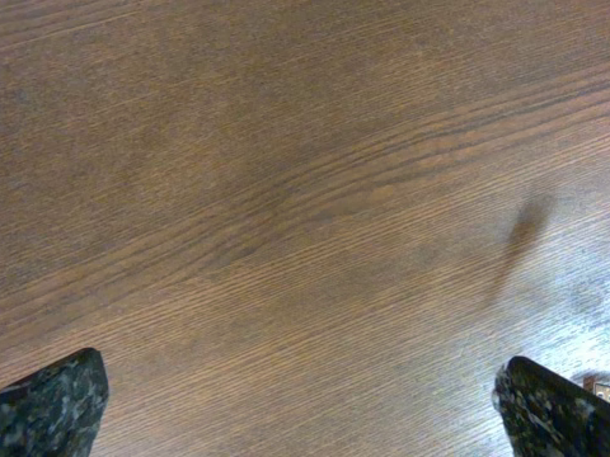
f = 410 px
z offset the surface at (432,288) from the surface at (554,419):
19 centimetres
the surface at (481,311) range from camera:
27 centimetres
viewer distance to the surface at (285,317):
26 centimetres
